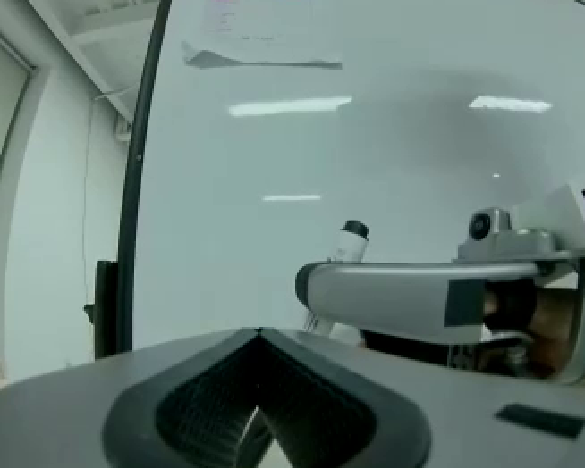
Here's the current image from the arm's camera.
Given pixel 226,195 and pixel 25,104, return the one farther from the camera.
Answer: pixel 25,104
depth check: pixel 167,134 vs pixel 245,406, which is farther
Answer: pixel 167,134
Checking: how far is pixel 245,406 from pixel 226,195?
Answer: about 20.2 cm
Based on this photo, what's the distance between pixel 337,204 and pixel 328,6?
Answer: about 27.4 cm
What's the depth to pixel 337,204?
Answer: about 26.3 cm
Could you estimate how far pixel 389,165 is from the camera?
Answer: about 26.6 cm
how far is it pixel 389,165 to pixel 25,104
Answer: about 222.8 cm
